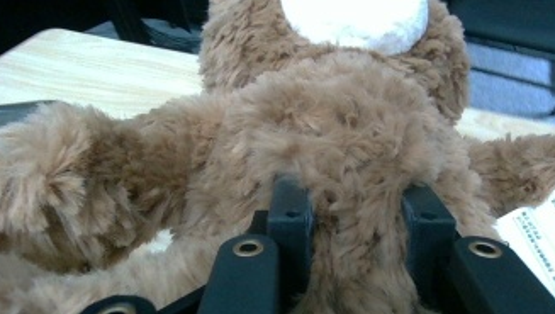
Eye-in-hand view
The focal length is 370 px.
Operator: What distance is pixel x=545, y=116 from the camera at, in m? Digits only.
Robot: 1.154
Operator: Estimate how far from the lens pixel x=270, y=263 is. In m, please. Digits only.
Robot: 0.064
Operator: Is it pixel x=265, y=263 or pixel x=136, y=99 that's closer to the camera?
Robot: pixel x=265, y=263
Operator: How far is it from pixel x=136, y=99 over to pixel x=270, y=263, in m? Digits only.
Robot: 0.477
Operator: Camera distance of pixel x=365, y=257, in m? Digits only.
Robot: 0.078
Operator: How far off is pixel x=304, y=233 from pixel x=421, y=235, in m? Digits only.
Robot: 0.024
